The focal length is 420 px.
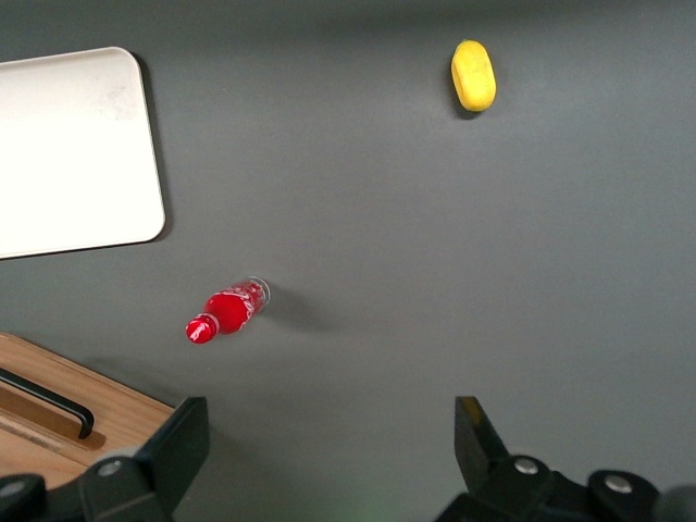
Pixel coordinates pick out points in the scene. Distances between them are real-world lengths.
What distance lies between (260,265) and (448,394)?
0.33 metres

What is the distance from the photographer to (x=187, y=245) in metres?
0.60

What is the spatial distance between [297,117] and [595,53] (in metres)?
0.41

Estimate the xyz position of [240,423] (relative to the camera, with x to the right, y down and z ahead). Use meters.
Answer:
(-0.169, 0.245, 0.631)

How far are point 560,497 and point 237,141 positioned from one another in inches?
22.75

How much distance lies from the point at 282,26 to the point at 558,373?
62.3cm

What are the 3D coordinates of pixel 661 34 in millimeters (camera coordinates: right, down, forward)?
(404, -298, 544)

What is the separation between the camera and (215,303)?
0.48 m

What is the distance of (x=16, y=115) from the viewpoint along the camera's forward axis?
0.59 metres

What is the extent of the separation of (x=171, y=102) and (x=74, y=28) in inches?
6.43

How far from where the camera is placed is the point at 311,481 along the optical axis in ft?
2.09

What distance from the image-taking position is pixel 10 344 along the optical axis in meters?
0.61

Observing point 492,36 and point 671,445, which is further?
point 671,445

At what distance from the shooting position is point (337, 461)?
24.89 inches

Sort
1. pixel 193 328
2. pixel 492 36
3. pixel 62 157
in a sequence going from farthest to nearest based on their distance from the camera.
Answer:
pixel 62 157
pixel 492 36
pixel 193 328

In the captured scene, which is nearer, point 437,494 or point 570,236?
point 570,236

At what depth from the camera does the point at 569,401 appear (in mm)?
609

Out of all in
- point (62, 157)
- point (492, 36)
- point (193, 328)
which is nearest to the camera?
point (193, 328)

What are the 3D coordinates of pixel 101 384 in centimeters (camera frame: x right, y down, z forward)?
(-37.0, 18.1, 61.1)

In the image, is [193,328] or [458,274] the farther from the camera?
[458,274]

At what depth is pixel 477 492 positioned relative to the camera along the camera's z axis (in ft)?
0.28

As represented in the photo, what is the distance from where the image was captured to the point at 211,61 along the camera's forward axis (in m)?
0.57

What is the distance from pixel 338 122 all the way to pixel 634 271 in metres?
0.46
